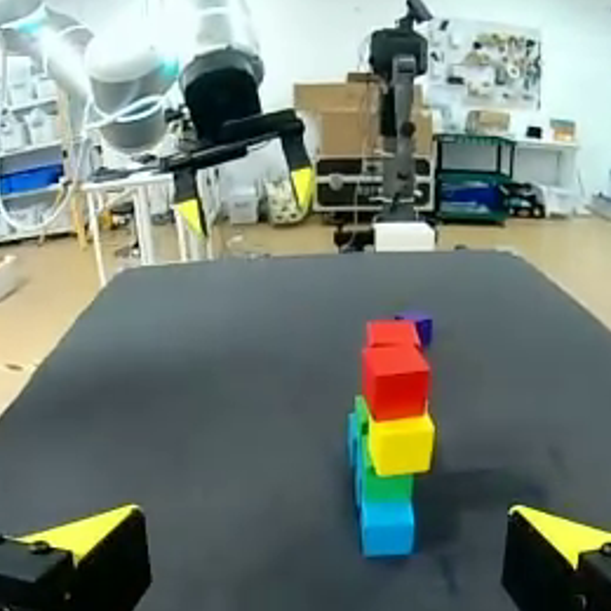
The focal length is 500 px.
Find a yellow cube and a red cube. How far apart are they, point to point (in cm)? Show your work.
Yellow cube: pixel (400, 445), depth ≈ 26.2 cm
Red cube: pixel (393, 370), depth ≈ 25.7 cm
Gap across the image ≈ 4.1 cm
Depth gap = 26.2 − 25.7 = 0.5 cm
Straight-line distance = √(gap across the image² + depth gap²) = √(4.1² + 0.5²) = 4.1 cm
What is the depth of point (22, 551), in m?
0.068
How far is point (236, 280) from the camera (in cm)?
70.8
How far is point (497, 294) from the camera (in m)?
0.657
